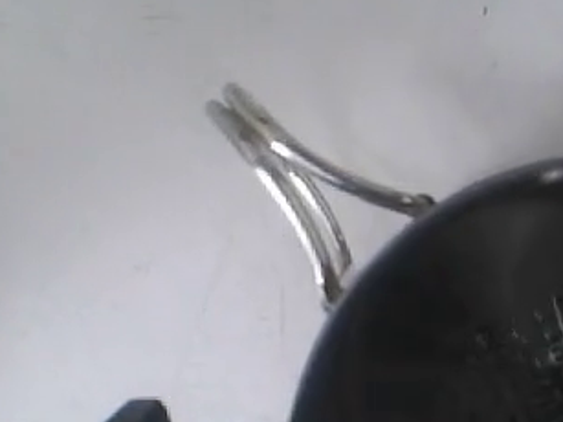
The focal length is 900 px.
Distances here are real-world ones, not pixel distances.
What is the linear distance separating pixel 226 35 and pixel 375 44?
32mm

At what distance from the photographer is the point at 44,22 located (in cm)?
20.0

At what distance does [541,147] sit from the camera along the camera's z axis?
185 mm

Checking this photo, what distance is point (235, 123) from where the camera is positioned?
0.637ft

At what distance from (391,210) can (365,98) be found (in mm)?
24

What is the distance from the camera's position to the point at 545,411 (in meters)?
0.172

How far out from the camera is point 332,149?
0.629 ft

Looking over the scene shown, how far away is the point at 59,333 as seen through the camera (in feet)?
0.646

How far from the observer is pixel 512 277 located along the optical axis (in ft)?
0.553

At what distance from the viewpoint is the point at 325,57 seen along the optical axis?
19.2 cm

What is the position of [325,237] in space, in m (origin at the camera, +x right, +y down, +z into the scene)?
(0.009, 0.006, 0.192)

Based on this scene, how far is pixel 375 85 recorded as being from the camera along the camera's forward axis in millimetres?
191

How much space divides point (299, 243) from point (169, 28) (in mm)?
54

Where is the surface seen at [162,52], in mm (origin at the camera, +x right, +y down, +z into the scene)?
(-25, -34, 197)

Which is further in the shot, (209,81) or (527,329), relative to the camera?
(209,81)

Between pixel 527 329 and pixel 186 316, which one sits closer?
pixel 527 329

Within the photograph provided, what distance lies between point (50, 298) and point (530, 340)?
0.101 metres

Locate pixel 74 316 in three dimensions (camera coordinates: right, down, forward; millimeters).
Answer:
(-44, 22, 197)

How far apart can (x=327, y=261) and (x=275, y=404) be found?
0.032 metres

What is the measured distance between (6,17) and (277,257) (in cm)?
7.8
